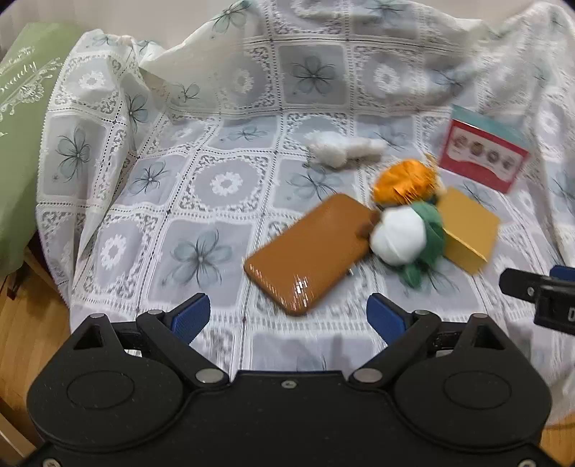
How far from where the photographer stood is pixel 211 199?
0.334 metres

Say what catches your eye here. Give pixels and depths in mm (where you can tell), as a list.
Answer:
- white fluffy toy (343, 149): 339 mm
- wooden floor (29, 323)
- green cushion (22, 126)
- gold box (467, 230): 251 mm
- brown case (309, 253): 257 mm
- orange tinsel ball (404, 181): 269 mm

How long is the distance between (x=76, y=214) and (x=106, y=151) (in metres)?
0.105

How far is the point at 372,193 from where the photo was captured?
0.309 meters

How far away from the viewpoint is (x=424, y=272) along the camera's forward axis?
256 mm

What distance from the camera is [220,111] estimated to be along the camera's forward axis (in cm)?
45.5

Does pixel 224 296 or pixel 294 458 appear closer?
pixel 294 458

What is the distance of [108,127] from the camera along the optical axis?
308 millimetres

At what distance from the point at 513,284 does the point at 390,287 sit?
0.415ft

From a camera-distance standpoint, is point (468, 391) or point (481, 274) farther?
point (481, 274)

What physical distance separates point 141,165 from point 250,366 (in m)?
0.351

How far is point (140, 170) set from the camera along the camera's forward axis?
36.8cm

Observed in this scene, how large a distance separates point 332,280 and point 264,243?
0.285 ft

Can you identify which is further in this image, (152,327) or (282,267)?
(282,267)

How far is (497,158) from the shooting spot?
30.3cm

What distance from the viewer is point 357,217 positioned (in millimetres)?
286

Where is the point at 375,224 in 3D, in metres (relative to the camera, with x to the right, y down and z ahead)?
(0.082, -0.009, 0.250)

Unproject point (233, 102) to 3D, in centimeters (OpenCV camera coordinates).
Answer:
(-10.2, -23.6, 43.2)
